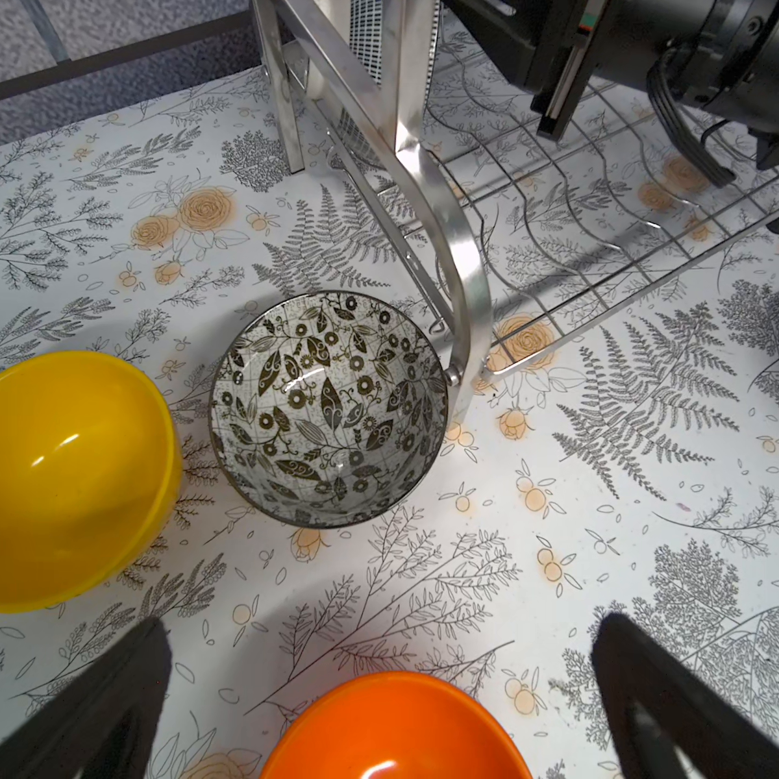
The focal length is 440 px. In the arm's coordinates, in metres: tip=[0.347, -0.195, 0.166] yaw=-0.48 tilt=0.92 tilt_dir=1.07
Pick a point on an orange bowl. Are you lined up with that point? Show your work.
Orange bowl: at (394, 726)
Where the gripper would land if it went straight down: (369, 623)
Error right in the image: about 0.010 m
Error up in the image: about -0.037 m
Image right, in the arm's axes = (cos(yaw), sin(yaw)) = (cos(-0.48), sin(-0.48)) = (0.887, -0.462)
Image up, in the arm's axes = (-sin(yaw), cos(yaw)) = (0.462, 0.887)
Move = error right * image right + error up * image up = 0.010 * (0.887, -0.462) + (-0.037) * (0.462, 0.887) = (-0.008, -0.037) m
Target = tip + move = (0.347, -0.195) + (-0.008, -0.037) = (0.339, -0.232) m
Distance to move = sqrt((-0.008)^2 + (-0.037)^2) = 0.038 m
Lined up (within 0.02 m)? 0.038 >= 0.02, so no
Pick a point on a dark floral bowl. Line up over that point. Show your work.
Dark floral bowl: at (329, 401)
Where the gripper would land if it went straight down: (369, 623)
Error right in the image: about -0.025 m
Error up in the image: about 0.113 m
Image right, in the arm's axes = (cos(yaw), sin(yaw)) = (cos(-0.48), sin(-0.48)) = (0.887, -0.462)
Image up, in the arm's axes = (-sin(yaw), cos(yaw)) = (0.462, 0.887)
Move = error right * image right + error up * image up = -0.025 * (0.887, -0.462) + 0.113 * (0.462, 0.887) = (0.030, 0.112) m
Target = tip + move = (0.347, -0.195) + (0.030, 0.112) = (0.377, -0.083) m
Distance to move = sqrt(0.030^2 + 0.112^2) = 0.116 m
Lined up before moving (within 0.02 m)? 0.116 >= 0.02, so no
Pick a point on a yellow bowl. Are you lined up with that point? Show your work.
Yellow bowl: at (48, 480)
Where the gripper would land if it went straight down: (369, 623)
Error right in the image: about -0.174 m
Error up in the image: about 0.065 m
Image right, in the arm's axes = (cos(yaw), sin(yaw)) = (cos(-0.48), sin(-0.48)) = (0.887, -0.462)
Image up, in the arm's axes = (-sin(yaw), cos(yaw)) = (0.462, 0.887)
Move = error right * image right + error up * image up = -0.174 * (0.887, -0.462) + 0.065 * (0.462, 0.887) = (-0.124, 0.138) m
Target = tip + move = (0.347, -0.195) + (-0.124, 0.138) = (0.223, -0.057) m
Distance to move = sqrt((-0.124)^2 + 0.138^2) = 0.186 m
Lined up (within 0.02 m)? 0.186 >= 0.02, so no
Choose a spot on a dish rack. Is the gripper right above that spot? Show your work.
Dish rack: at (537, 234)
Where the gripper would land if it went straight down: (369, 623)
Error right in the image: about 0.126 m
Error up in the image: about 0.249 m
Image right, in the arm's axes = (cos(yaw), sin(yaw)) = (cos(-0.48), sin(-0.48)) = (0.887, -0.462)
Image up, in the arm's axes = (-sin(yaw), cos(yaw)) = (0.462, 0.887)
Move = error right * image right + error up * image up = 0.126 * (0.887, -0.462) + 0.249 * (0.462, 0.887) = (0.227, 0.163) m
Target = tip + move = (0.347, -0.195) + (0.227, 0.163) = (0.574, -0.032) m
Distance to move = sqrt(0.227^2 + 0.163^2) = 0.279 m
Lined up (within 0.02 m)? 0.279 >= 0.02, so no
